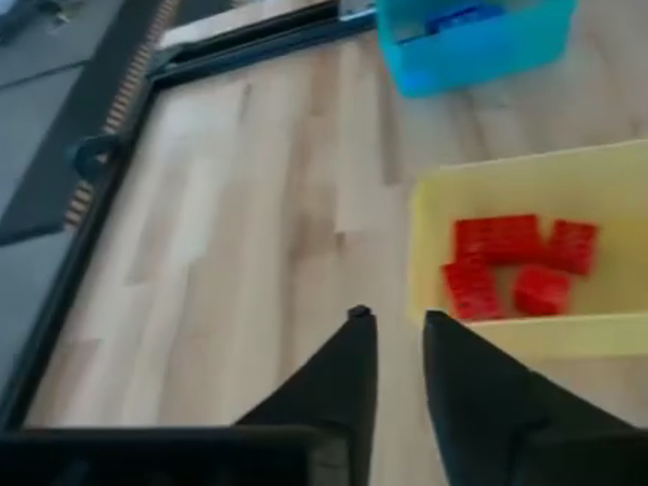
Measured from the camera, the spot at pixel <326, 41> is 62.0 centimetres away.
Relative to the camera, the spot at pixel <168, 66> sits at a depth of 69.0 centimetres.
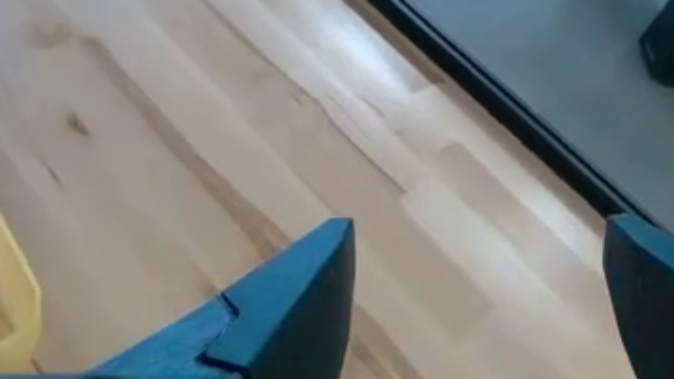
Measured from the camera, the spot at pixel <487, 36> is 205.7 centimetres away.
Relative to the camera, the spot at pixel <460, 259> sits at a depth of 40.4 centimetres.
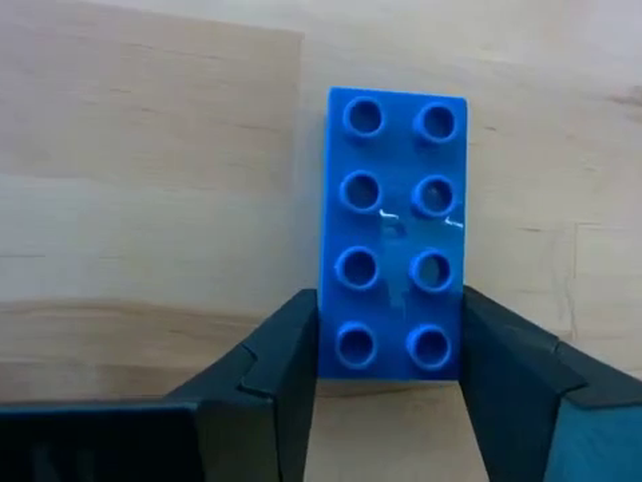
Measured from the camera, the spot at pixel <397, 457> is 11.7 centimetres away.
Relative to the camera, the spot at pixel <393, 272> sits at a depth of 9.8 centimetres.
